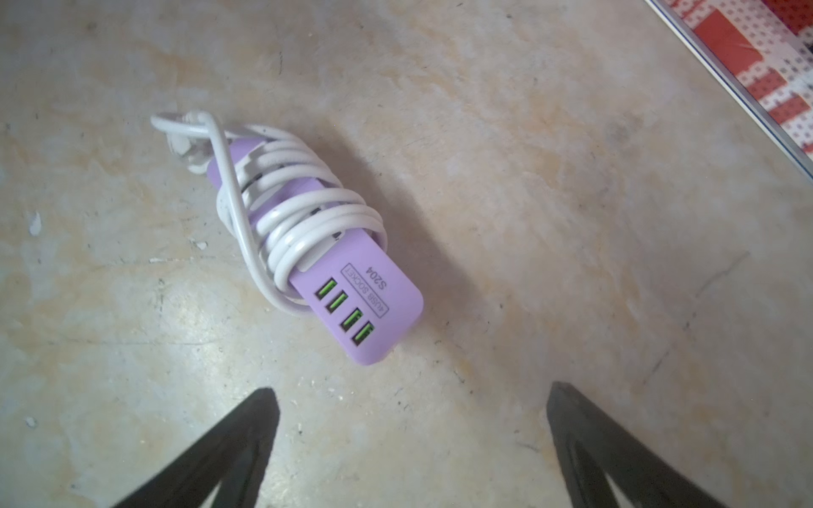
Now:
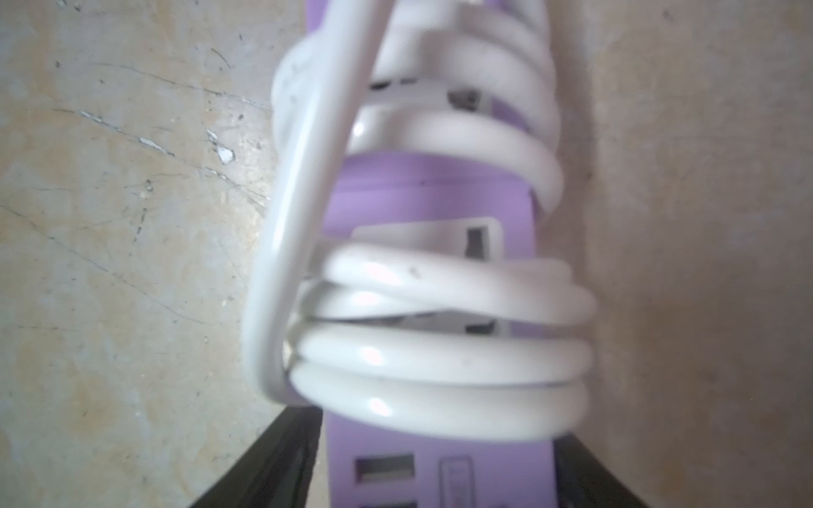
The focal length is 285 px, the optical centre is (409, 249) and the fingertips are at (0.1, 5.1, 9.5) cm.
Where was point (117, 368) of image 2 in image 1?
[166, 400]
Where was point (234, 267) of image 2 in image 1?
[225, 300]
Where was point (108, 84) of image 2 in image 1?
[123, 241]
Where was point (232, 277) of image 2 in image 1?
[225, 305]
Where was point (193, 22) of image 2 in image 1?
[165, 193]
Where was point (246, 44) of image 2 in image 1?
[197, 190]
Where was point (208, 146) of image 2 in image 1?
[191, 245]
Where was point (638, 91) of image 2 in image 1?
[383, 134]
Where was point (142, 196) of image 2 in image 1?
[158, 289]
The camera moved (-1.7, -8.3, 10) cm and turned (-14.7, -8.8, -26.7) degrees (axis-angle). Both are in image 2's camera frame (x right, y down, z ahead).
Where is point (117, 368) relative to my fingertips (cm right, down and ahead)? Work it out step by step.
Same point in image 1: (166, 400)
Lens distortion: small
Corrected for the turn = (166, 400) rotated by (14.7, 8.8, 26.7) degrees = (222, 214)
Shift in y = 214 - 368 = -154 px
Pixels from centre = 214 - 249 = -35 px
Depth = (focal length × move down - pixels from centre × move ahead) / shift = (285 × (-8.3) - (-35) × 10) / (-154) = (-2365.5 - (-350)) / (-154) = -2015.5 / (-154) = 13.1 cm
Right of the camera ≈ -13.5 cm
Down from the camera ≈ 5.1 cm
Offset = (right, down, depth) - fingertips = (-13.5, 5.1, 13.1) - (0.1, 5.1, 9.5) = (-13.6, 0.0, 3.6) cm
Is that point where the fingertips would close? no
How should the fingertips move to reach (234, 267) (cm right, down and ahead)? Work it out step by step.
Same point in image 1: (225, 300)
Lens distortion: small
Corrected for the turn = (225, 300) rotated by (14.7, 8.8, 26.7) degrees = (291, 154)
Shift in y = 154 - 267 = -113 px
Pixels from centre = 154 - 249 = -95 px
Depth = (focal length × move down - pixels from centre × move ahead) / shift = (285 × (-8.3) - (-95) × 10) / (-113) = (-2365.5 - (-950)) / (-113) = -1415.5 / (-113) = 12.5 cm
Right of the camera = (x - centre x) × depth / focal length = (234 - 409) × 12.5 / 285 = -7.7 cm
Down from the camera = (y - centre y) × depth / focal length = (267 - 249) × 12.5 / 285 = 0.8 cm
Offset = (right, down, depth) - fingertips = (-7.7, 0.8, 12.5) - (0.1, 5.1, 9.5) = (-7.8, -4.3, 3.0) cm
Is that point where the fingertips would close? no
